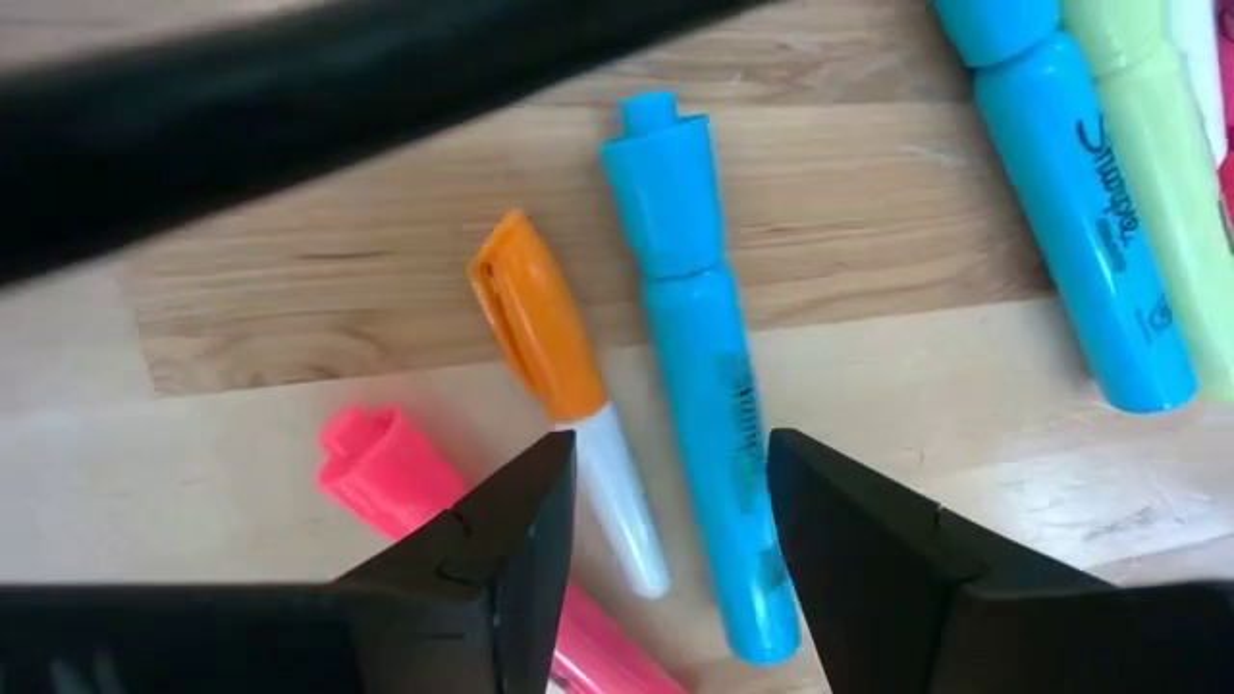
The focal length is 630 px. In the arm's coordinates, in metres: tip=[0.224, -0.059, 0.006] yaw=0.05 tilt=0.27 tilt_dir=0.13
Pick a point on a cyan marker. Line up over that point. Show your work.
Cyan marker: pixel (698, 367)
Spot straight below the gripper: (641, 412)
Offset right in the image: about 0.007 m
Offset up in the image: about 0.015 m
Image right, in the arm's axes = (cos(yaw), sin(yaw)) = (cos(0.05), sin(0.05)) = (0.999, 0.050)
Image up, in the arm's axes = (-sin(yaw), cos(yaw)) = (-0.050, 0.999)
Move = offset right * image right + offset up * image up = 0.007 * (0.999, 0.050) + 0.015 * (-0.050, 0.999) = (0.006, 0.015) m
New position = tip + move = (0.224, -0.059) + (0.006, 0.015) = (0.230, -0.044) m
Length of the move = sqrt(0.006^2 + 0.015^2) = 0.016 m
Lined up before the move (within 0.02 m)? 0.016 < 0.02, so yes
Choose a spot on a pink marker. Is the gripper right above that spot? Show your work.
Pink marker: pixel (417, 490)
Spot straight below the gripper: (641, 412)
Offset right in the image: about -0.044 m
Offset up in the image: about -0.007 m
Image right, in the arm's axes = (cos(yaw), sin(yaw)) = (cos(0.05), sin(0.05)) = (0.999, 0.050)
Image up, in the arm's axes = (-sin(yaw), cos(yaw)) = (-0.050, 0.999)
Move = offset right * image right + offset up * image up = -0.044 * (0.999, 0.050) + (-0.007) * (-0.050, 0.999) = (-0.044, -0.009) m
New position = tip + move = (0.224, -0.059) + (-0.044, -0.009) = (0.180, -0.068) m
Length of the move = sqrt((-0.044)^2 + (-0.009)^2) = 0.045 m
Lined up (within 0.02 m)? 0.045 >= 0.02, so no
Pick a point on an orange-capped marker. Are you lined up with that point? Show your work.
Orange-capped marker: pixel (560, 376)
Spot straight below the gripper: (641, 412)
Offset right in the image: about -0.018 m
Offset up in the image: about 0.015 m
Image right, in the arm's axes = (cos(yaw), sin(yaw)) = (cos(0.05), sin(0.05)) = (0.999, 0.050)
Image up, in the arm's axes = (-sin(yaw), cos(yaw)) = (-0.050, 0.999)
Move = offset right * image right + offset up * image up = -0.018 * (0.999, 0.050) + 0.015 * (-0.050, 0.999) = (-0.019, 0.014) m
New position = tip + move = (0.224, -0.059) + (-0.019, 0.014) = (0.205, -0.045) m
Length of the move = sqrt((-0.019)^2 + 0.014^2) = 0.024 m
Lined up (within 0.02 m)? 0.024 >= 0.02, so no
